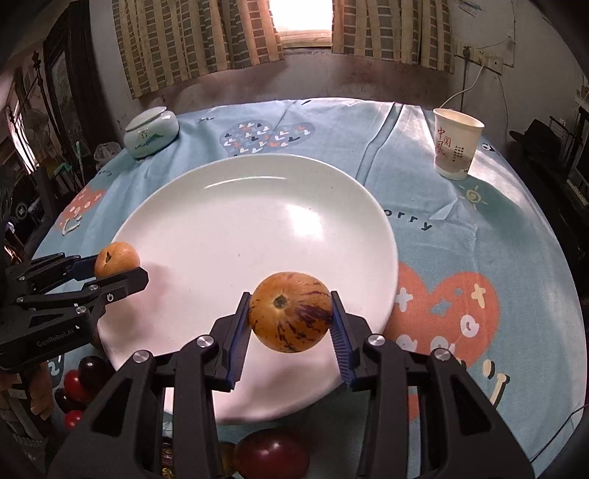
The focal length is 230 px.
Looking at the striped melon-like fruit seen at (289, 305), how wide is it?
Approx. 3.8 cm.

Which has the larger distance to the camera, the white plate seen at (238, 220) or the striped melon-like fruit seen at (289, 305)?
The white plate.

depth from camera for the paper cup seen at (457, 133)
Approx. 19.1 cm.

